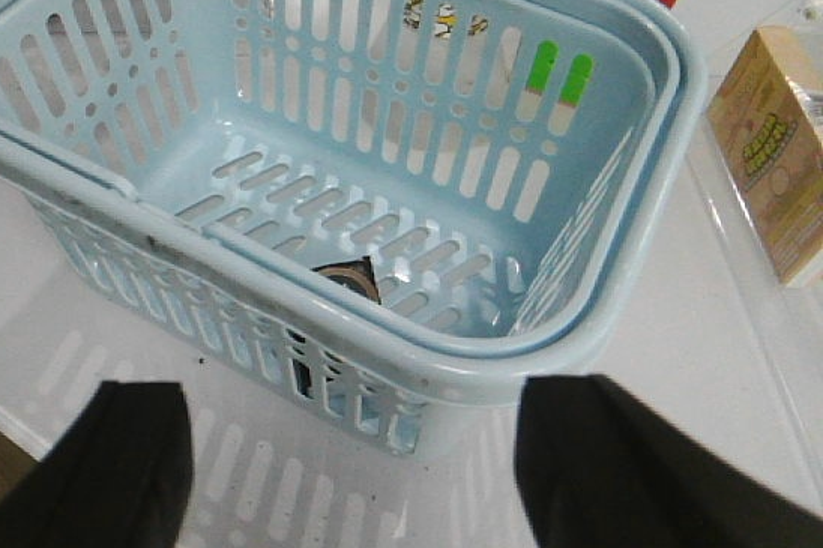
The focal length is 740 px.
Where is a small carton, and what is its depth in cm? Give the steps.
Position in the image: (765, 114)
Edge pixels: (765, 27), (765, 248)
Span in pixels = 248 − 27 = 221 px
Real span ≈ 14.6 cm
Distance from the camera = focal length × real span / span in pixels = 740 × 14.6 / 221 = 48.9 cm
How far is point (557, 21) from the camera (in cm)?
36.4
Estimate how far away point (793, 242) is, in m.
0.46
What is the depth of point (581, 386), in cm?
10.7
